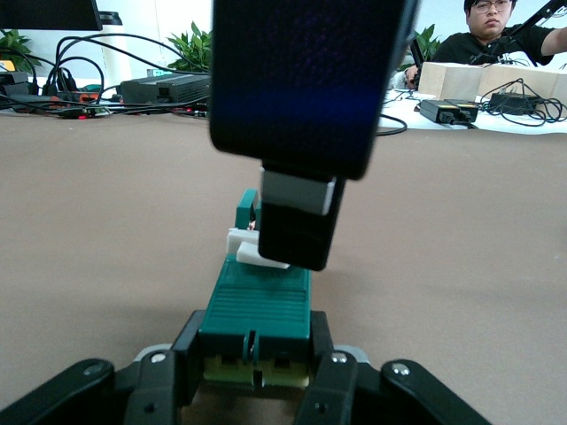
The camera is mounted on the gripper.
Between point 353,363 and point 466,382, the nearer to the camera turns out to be point 353,363.
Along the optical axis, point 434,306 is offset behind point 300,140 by 0.10 m.
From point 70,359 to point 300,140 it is 0.15 m.
